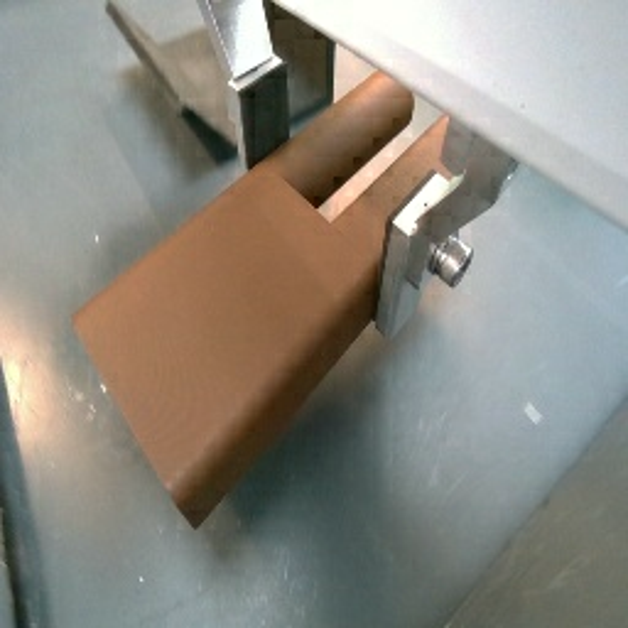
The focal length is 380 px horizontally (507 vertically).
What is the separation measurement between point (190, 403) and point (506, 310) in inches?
5.91

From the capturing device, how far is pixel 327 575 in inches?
5.16

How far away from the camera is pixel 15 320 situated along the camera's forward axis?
0.594 feet

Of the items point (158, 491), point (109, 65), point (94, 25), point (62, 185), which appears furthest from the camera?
point (94, 25)

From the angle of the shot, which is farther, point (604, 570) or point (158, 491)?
point (158, 491)

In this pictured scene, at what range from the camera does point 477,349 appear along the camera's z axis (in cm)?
17.2

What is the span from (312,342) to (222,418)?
1.25 inches

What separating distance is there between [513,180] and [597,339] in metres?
0.086

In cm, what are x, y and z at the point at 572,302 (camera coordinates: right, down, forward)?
(12.9, -0.4, 18.4)

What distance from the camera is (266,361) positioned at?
0.368 ft

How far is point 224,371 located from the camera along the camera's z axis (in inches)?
4.37

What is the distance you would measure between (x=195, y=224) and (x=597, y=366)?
0.579 ft

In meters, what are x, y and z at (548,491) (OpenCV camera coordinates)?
(0.091, 0.050, 0.143)

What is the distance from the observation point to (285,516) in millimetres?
140

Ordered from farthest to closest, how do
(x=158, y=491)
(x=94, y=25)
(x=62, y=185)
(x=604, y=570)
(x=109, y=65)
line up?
(x=94, y=25) > (x=109, y=65) > (x=62, y=185) > (x=158, y=491) > (x=604, y=570)

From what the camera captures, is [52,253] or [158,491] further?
[52,253]

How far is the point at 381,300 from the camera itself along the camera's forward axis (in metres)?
0.132

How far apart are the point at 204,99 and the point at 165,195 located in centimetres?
6.6

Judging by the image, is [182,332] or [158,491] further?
[158,491]

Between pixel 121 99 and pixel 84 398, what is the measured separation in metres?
0.180

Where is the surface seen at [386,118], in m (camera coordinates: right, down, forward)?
(0.036, -0.067, 0.175)

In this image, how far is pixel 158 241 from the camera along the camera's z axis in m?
0.204

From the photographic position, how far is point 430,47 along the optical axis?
6.8cm
